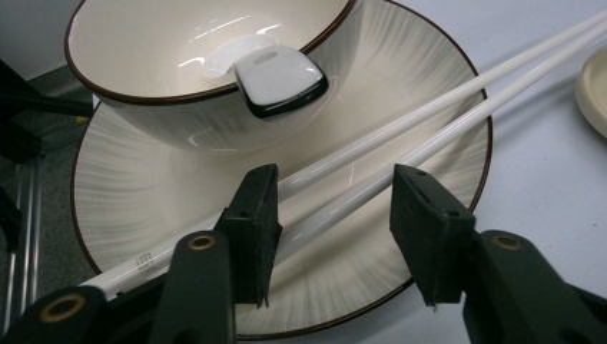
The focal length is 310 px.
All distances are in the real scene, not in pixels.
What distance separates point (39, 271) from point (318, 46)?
1.127 metres

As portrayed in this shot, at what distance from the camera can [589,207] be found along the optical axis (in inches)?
4.91

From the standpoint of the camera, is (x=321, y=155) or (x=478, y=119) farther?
(x=321, y=155)

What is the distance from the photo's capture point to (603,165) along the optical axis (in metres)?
0.132

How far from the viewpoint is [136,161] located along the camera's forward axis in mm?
158

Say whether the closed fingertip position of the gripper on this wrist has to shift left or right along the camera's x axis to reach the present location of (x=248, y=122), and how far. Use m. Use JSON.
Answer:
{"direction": "left", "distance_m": 0.027}

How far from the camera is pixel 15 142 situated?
3.293 feet

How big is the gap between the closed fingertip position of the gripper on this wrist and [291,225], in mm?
26

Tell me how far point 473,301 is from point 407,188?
0.031m

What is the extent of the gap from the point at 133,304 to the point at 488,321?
7.0 centimetres

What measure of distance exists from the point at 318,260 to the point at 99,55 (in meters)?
0.120

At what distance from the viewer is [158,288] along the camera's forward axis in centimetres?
6.5

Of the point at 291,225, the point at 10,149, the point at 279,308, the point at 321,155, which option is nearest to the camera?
the point at 279,308

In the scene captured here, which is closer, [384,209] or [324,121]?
[384,209]

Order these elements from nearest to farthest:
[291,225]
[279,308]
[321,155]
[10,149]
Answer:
[279,308]
[291,225]
[321,155]
[10,149]

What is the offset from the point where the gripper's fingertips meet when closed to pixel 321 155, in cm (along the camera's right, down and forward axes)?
(-0.1, -1.5, 3.6)

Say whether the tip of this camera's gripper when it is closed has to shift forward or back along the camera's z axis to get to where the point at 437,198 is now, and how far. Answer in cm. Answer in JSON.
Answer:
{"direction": "back", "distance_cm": 3.8}

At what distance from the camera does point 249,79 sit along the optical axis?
2.75 inches

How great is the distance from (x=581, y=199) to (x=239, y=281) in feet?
0.462

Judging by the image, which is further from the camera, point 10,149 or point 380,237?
point 10,149

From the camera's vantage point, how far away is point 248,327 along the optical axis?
97 millimetres

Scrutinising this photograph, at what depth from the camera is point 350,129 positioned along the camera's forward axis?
15.4 centimetres

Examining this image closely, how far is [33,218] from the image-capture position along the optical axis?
962mm

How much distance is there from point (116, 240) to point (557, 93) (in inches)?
8.49

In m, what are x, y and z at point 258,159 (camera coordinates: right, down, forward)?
(-0.022, -0.006, 0.153)

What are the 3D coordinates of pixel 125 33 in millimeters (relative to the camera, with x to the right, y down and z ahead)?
(-79, -62, 137)

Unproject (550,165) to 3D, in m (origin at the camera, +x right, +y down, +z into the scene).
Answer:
(0.109, -0.003, 0.136)
